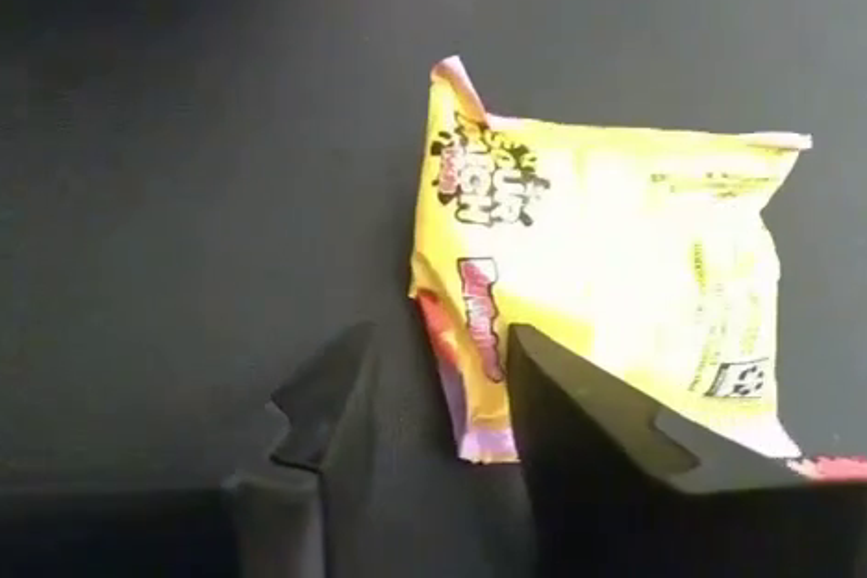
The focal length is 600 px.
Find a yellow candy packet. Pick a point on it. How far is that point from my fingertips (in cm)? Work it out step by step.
Where the fingertips would meet: at (447, 350), depth ≈ 10.9 cm
Yellow candy packet: at (595, 236), depth ≈ 10.4 cm
Ahead = object depth − fingertip depth = 10.4 − 10.9 = -0.5 cm
Right of the fingertips ≈ 2.5 cm
Down from the fingertips ≈ -2.0 cm
Straight-line distance = √(ahead² + right² + down²) = √((-0.5)² + 2.5² + (-2.0)²) = 3.2 cm
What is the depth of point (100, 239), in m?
0.114
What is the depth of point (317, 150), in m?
0.130
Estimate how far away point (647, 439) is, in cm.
6.5
